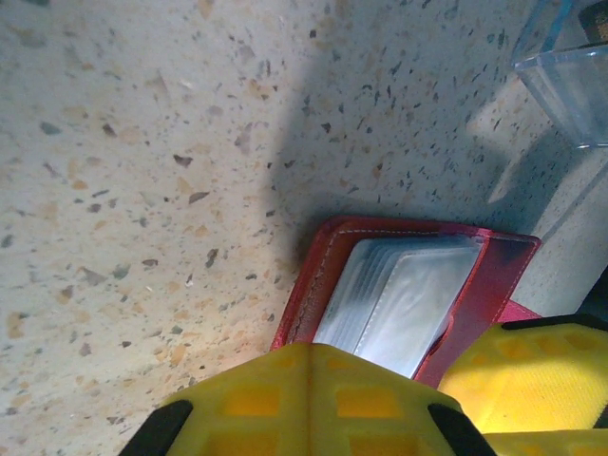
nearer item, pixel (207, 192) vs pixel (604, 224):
Pixel (207, 192).
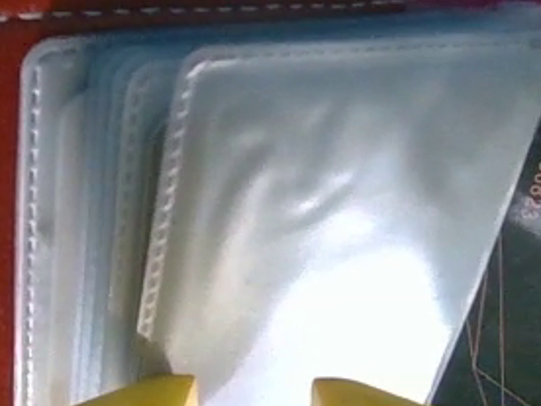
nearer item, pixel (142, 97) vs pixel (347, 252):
Pixel (142, 97).
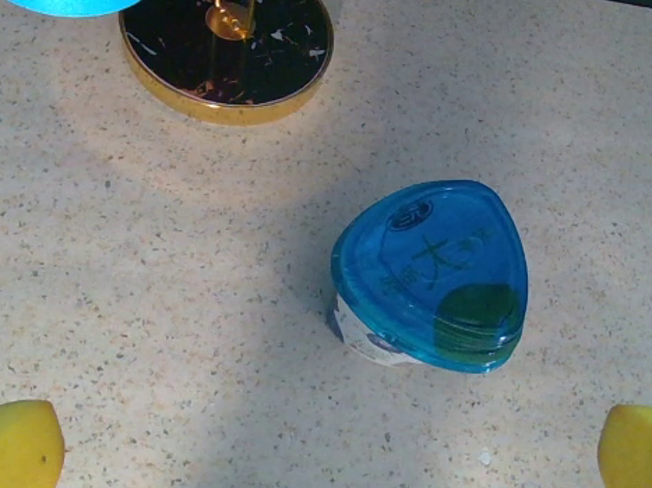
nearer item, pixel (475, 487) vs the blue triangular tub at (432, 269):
The blue triangular tub at (432, 269).
